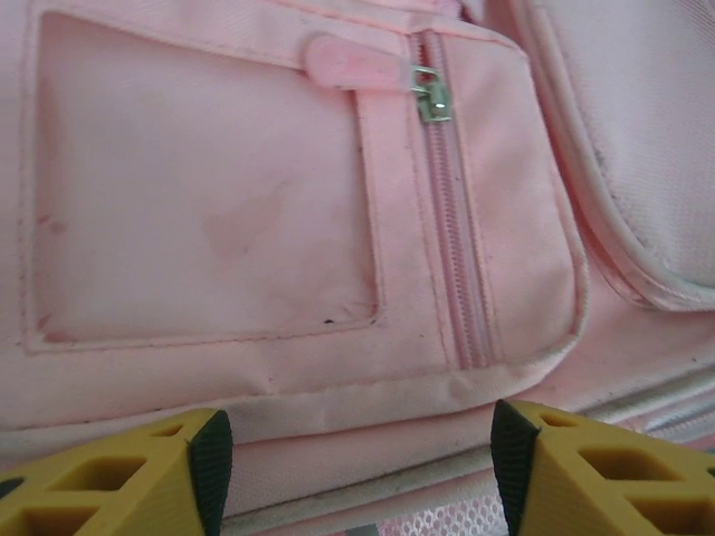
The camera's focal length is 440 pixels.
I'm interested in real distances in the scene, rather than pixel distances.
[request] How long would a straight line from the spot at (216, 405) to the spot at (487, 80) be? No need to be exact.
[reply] The distance from the spot at (216, 405) to the spot at (487, 80) is 13 centimeters.
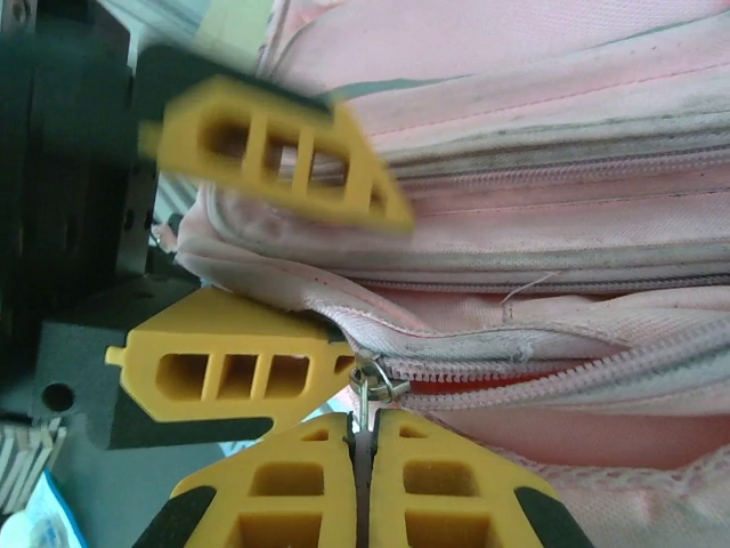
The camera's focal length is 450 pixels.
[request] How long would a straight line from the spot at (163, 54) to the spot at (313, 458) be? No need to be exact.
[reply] The distance from the spot at (163, 54) to the spot at (313, 458) is 8 centimeters.
